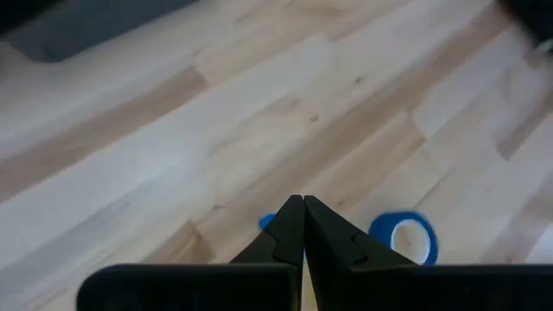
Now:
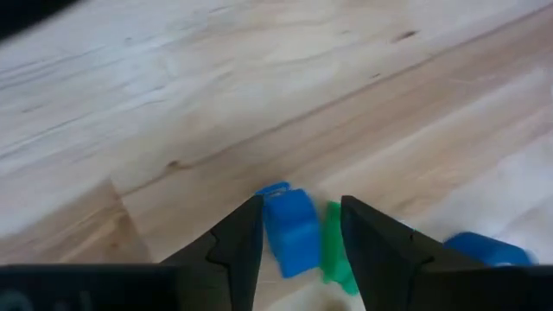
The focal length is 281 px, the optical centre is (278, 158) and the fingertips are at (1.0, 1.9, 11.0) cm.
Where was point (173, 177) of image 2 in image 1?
[217, 213]
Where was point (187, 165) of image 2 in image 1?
[222, 206]
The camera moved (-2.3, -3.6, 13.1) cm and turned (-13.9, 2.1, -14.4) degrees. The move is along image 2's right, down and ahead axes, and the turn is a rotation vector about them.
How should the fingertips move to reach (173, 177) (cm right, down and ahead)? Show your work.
Same point in image 1: (217, 213)
Lens distortion: small
Without the rotation = (217, 213) rotated by (13.9, -2.1, 14.4) degrees = (204, 127)
Disparity in y = 127 − 177 = -50 px
Pixels from centre = 127 − 158 = -31 px
Depth = (focal length × move down − pixels from centre × move ahead) / disparity = (281 × (-3.6) − (-31) × 13.1) / (-50) = (-1011.6 − (-406.1)) / (-50) = -605.5 / (-50) = 12.1 cm
Right of the camera = (x − centre x) × depth / focal length = (173 − 278) × 12.1 / 281 = -4.5 cm
Down from the camera = (y − centre y) × depth / focal length = (177 − 158) × 12.1 / 281 = 0.8 cm
From the fingertips = (right, down, depth) − fingertips = (-4.5, 0.8, 12.1) − (1.0, 1.9, 11.0) = (-5.5, -1.1, 1.1) cm
Between the fingers? no
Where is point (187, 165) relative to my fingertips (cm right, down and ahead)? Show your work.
Same point in image 1: (222, 206)
Lens distortion: small
Without the rotation = (222, 206) rotated by (13.9, -2.1, 14.4) degrees = (210, 121)
Disparity in y = 121 − 165 = -44 px
Pixels from centre = 121 − 158 = -37 px
Depth = (focal length × move down − pixels from centre × move ahead) / disparity = (281 × (-3.6) − (-37) × 13.1) / (-44) = (-1011.6 − (-484.7)) / (-44) = -526.9 / (-44) = 12.0 cm
Right of the camera = (x − centre x) × depth / focal length = (187 − 278) × 12.0 / 281 = -3.9 cm
Down from the camera = (y − centre y) × depth / focal length = (165 − 158) × 12.0 / 281 = 0.3 cm
From the fingertips = (right, down, depth) − fingertips = (-3.9, 0.3, 12.0) − (1.0, 1.9, 11.0) = (-4.9, -1.6, 1.0) cm
Between the fingers? maybe
